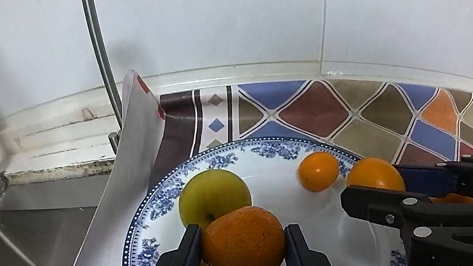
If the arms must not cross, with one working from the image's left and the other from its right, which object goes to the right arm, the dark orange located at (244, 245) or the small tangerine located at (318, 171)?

The small tangerine.

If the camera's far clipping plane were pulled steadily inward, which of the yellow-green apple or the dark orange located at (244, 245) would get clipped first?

The yellow-green apple.

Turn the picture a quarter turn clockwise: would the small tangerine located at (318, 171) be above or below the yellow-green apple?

Below.

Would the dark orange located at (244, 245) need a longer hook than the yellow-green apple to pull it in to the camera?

No.

